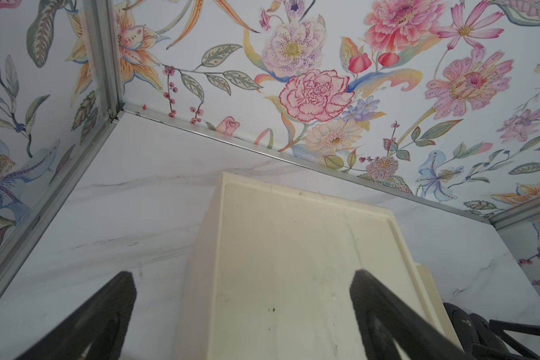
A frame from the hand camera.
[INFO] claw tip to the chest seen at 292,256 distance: 96mm
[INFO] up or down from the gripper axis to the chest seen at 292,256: down
